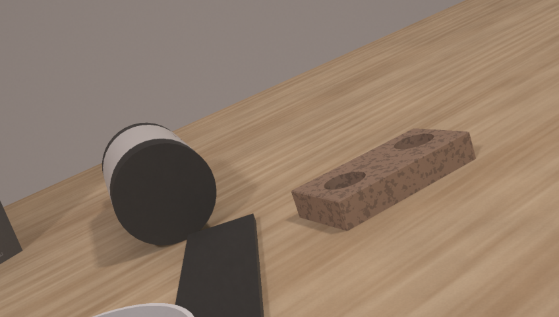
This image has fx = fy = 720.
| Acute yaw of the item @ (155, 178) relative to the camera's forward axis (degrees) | 13° |
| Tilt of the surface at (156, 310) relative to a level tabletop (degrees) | 90° |
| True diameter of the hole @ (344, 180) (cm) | 1.8 cm |
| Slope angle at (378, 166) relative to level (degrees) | 0° |
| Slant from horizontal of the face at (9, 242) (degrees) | 90° |
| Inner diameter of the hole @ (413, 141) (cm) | 1.8 cm |
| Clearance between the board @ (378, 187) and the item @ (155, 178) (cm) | 4.0 cm |
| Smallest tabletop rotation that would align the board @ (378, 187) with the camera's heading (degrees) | 64° |
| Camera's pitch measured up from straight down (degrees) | 75° |
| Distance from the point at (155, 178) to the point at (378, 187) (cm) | 9.9 cm |
